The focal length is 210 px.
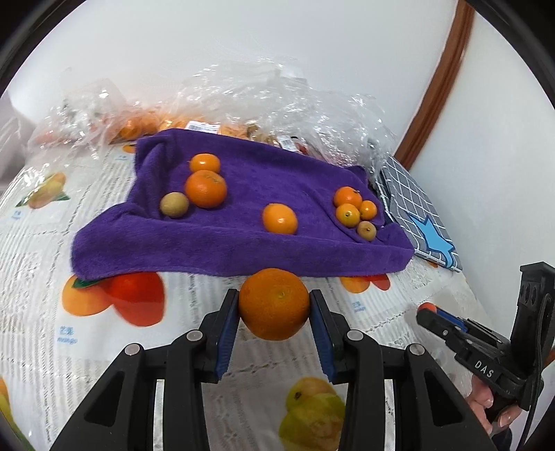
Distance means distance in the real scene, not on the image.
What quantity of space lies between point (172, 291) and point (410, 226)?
0.40 meters

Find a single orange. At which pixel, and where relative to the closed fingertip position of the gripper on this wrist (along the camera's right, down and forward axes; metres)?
[280, 218], offset (0.006, -0.055, 0.066)

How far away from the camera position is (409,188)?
444 millimetres

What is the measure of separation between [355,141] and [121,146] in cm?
42.9

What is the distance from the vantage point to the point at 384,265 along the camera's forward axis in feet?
0.74

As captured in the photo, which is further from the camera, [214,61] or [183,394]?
[214,61]

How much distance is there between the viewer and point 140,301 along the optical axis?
4.78 inches

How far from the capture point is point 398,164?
18.75 inches

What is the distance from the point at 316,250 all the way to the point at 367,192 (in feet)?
0.74

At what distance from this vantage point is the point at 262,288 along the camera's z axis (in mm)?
108

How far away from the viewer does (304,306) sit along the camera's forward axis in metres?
0.11

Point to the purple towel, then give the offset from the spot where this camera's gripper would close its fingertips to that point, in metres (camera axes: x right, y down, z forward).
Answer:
(242, 243), offset (-0.023, -0.033, 0.024)

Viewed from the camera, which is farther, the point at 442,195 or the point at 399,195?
the point at 442,195

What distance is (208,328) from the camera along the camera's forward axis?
0.271 feet

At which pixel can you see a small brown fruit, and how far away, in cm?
(174, 205), 17.2 cm

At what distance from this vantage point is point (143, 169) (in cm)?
16.8

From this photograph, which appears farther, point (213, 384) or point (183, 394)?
point (213, 384)

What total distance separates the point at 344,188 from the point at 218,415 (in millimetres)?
306

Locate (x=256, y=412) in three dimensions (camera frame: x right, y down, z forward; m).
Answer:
(-0.010, 0.104, 0.098)

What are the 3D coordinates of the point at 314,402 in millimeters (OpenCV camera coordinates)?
(27, 109, 111)
